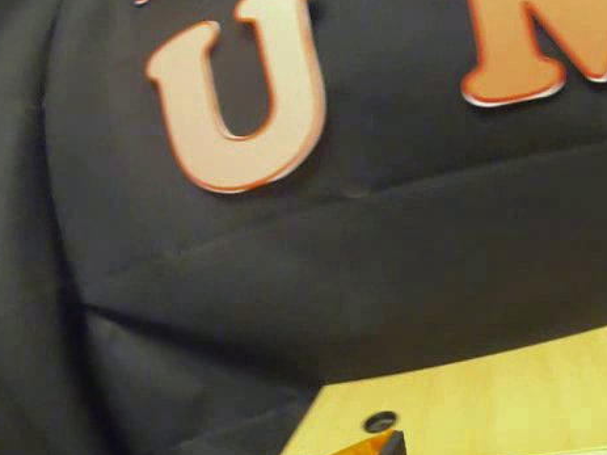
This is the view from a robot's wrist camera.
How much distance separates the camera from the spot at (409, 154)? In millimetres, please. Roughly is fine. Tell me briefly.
Roughly 516 millimeters.
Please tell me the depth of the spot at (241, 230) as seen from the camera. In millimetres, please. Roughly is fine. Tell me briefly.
Looks like 632 millimeters.
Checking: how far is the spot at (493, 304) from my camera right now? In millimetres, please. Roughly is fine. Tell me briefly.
556 millimeters.
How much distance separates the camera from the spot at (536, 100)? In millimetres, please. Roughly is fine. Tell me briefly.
The camera is 441 millimeters from the spot at (536, 100).
